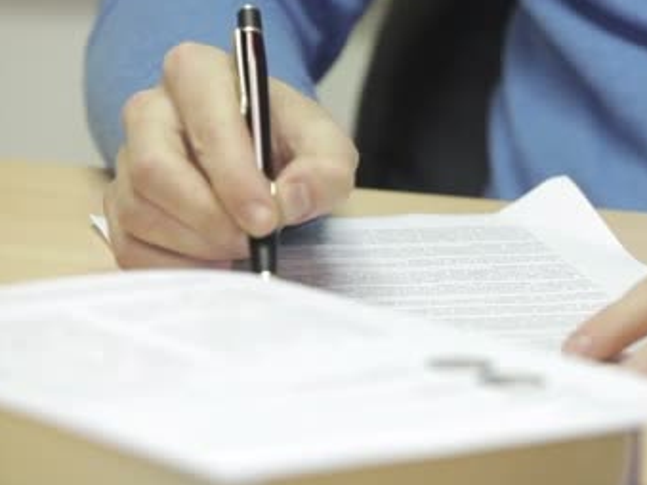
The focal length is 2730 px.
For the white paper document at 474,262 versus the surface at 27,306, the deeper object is the white paper document at 474,262.
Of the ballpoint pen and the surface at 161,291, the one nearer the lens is the surface at 161,291.
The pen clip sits 53.9 inches from the camera.
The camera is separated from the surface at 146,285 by 43.5 inches.
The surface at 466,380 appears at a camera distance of 40.2 inches.
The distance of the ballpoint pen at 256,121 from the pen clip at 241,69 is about 1.5 inches.
